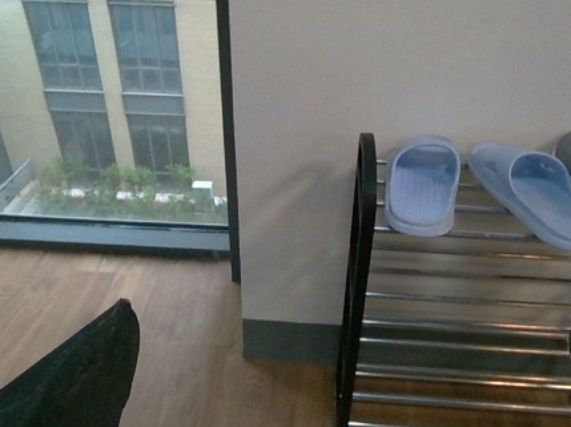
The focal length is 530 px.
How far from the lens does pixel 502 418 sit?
910mm

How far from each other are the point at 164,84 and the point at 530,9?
2.842ft

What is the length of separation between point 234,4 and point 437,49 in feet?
0.883

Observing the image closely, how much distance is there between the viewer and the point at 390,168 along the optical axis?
26.50 inches

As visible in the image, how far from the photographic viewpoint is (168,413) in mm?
1016

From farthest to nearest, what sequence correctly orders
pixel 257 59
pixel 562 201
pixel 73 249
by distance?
pixel 73 249, pixel 257 59, pixel 562 201

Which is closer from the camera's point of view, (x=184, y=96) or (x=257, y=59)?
(x=257, y=59)

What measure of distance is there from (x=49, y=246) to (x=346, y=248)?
974 millimetres

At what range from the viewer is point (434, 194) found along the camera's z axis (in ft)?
2.093

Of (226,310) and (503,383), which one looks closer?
(503,383)

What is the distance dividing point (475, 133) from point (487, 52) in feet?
0.363

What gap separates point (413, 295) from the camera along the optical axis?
2.832ft

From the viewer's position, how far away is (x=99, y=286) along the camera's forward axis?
4.398 feet

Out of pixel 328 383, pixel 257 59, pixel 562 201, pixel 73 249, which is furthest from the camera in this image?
pixel 73 249

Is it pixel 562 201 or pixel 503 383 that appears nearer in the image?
pixel 562 201

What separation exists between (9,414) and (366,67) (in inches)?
26.94

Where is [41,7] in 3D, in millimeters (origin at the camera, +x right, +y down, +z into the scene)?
(-557, -472, 1219)

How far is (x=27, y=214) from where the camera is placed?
5.124 feet

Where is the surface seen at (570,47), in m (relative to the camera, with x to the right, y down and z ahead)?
(0.362, -0.211, 0.657)

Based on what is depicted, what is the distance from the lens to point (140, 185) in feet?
4.721

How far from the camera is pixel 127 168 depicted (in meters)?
1.417

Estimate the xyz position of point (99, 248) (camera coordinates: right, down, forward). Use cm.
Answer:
(-50.4, 9.4, 145.5)

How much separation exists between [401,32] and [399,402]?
0.617 m
